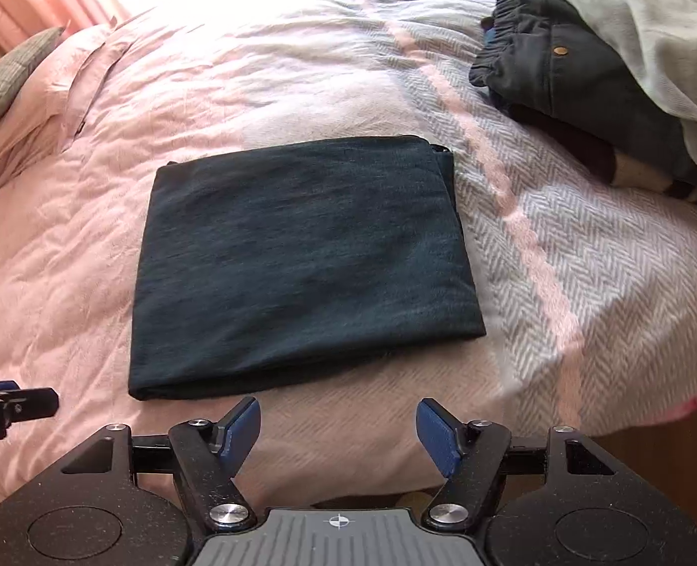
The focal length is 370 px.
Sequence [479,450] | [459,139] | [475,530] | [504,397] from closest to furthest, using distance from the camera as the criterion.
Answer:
[475,530] < [479,450] < [504,397] < [459,139]

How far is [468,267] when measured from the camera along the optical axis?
34.8 centimetres

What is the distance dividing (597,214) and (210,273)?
1.473 feet

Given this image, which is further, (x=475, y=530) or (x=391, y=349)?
(x=391, y=349)

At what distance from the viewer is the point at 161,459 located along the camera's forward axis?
0.078 m

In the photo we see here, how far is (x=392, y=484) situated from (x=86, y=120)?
102.8 centimetres

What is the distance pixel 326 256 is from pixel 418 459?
0.214 meters

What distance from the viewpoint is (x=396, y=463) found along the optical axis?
0.969 feet

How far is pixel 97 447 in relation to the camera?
0.070 m

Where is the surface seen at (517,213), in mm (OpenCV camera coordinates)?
(190, -81, 386)

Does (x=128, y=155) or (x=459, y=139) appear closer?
(x=459, y=139)

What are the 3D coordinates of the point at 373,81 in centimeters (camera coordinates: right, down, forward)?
(4.1, -32.6, 54.0)

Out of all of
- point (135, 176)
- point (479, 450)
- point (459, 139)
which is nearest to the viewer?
point (479, 450)

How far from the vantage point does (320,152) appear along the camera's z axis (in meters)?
0.445

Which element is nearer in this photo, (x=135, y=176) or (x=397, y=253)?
(x=397, y=253)

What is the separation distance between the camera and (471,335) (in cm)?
31.4

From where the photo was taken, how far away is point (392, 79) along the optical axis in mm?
534

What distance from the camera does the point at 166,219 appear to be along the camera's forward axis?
0.449 m

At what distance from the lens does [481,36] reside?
0.556 meters

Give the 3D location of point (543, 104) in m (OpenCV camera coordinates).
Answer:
(0.228, -0.214, 0.361)

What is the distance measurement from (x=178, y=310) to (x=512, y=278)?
1.206 ft

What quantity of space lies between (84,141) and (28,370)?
0.576m

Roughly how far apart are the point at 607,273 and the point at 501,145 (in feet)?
0.694
